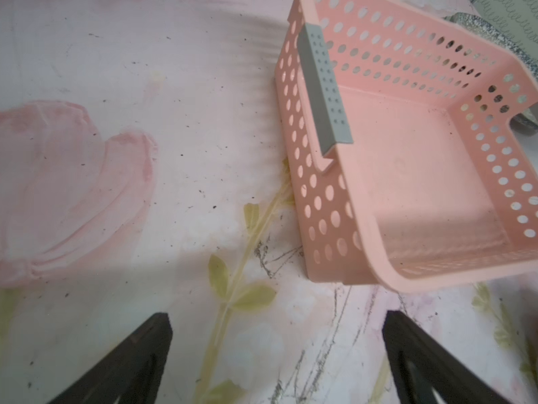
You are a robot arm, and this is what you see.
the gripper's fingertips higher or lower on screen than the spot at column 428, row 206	Lower.
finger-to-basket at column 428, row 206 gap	0.214 m.
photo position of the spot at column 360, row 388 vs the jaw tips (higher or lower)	Lower.
